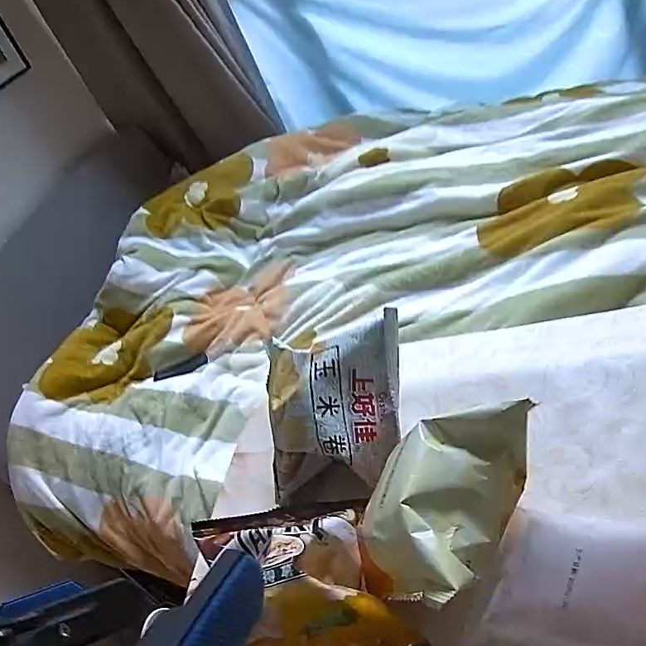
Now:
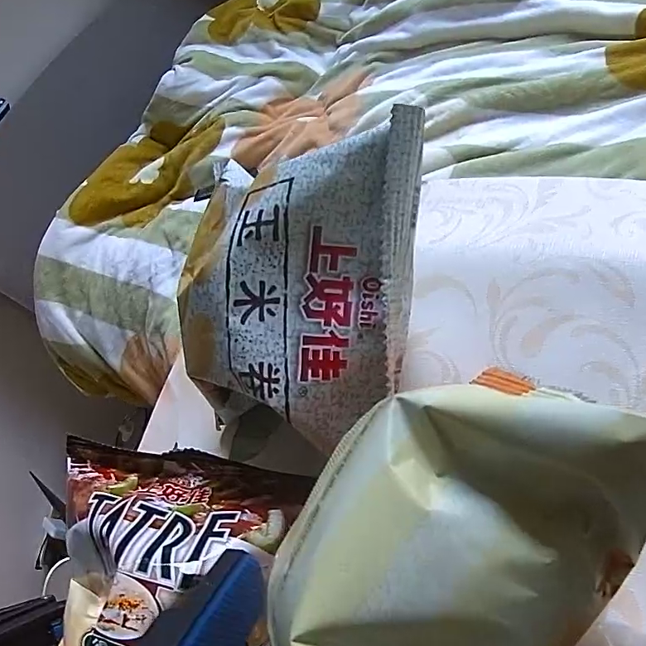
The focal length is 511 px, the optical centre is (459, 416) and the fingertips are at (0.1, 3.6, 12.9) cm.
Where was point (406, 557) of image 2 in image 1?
[438, 468]
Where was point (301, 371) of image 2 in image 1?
[355, 438]
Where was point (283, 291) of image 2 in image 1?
[341, 401]
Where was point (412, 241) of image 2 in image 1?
[398, 374]
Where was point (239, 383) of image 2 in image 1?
[323, 447]
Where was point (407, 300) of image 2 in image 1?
[398, 406]
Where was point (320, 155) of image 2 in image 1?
[349, 333]
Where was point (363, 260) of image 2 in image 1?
[377, 384]
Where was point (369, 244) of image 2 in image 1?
[380, 376]
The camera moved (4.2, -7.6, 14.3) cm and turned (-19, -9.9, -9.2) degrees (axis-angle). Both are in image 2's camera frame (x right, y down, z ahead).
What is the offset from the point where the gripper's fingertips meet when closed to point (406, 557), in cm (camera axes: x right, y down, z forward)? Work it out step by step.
Match in image 1: (438, 468)
Lens distortion: small
Without the rotation = (438, 468) rotated by (19, 9.9, 9.2) degrees = (533, 299)
Shift in y = 299 − 557 = -258 px
Pixels from centre = 299 − 416 = -117 px
Depth = (focal length × move down − pixels from centre × move ahead) / shift = (511 × (-7.6) − (-117) × 14.3) / (-258) = (-3883.6 − (-1673.1)) / (-258) = -2210.5 / (-258) = 8.6 cm
Right of the camera = (x − centre x) × depth / focal length = (406 − 459) × 8.6 / 511 = -0.9 cm
Down from the camera = (y − centre y) × depth / focal length = (557 − 416) × 8.6 / 511 = 2.4 cm
From the fingertips = (right, down, depth) − fingertips = (-0.9, 2.4, 8.6) − (0.1, 3.6, 12.9) = (-1.0, -1.2, -4.3) cm
Would closing now pinch that exact spot? no
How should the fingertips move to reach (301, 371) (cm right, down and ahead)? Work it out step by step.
Match in image 1: (355, 438)
Lens distortion: small
Without the rotation = (355, 438) rotated by (19, 9.9, 9.2) degrees = (454, 255)
Shift in x = 454 − 301 = 153 px
Pixels from centre = 454 − 459 = -5 px
Depth = (focal length × move right − pixels from centre × move ahead) / shift = (511 × 4.2 − (-5) × 14.3) / 153 = (2146.2 − (-71.5)) / 153 = 2217.7 / 153 = 14.5 cm
Right of the camera ≈ -4.7 cm
Down from the camera ≈ -1.3 cm
From the fingertips = (right, down, depth) − fingertips = (-4.7, -1.3, 14.5) − (0.1, 3.6, 12.9) = (-4.8, -4.9, 1.6) cm
Would closing now pinch that exact spot? no
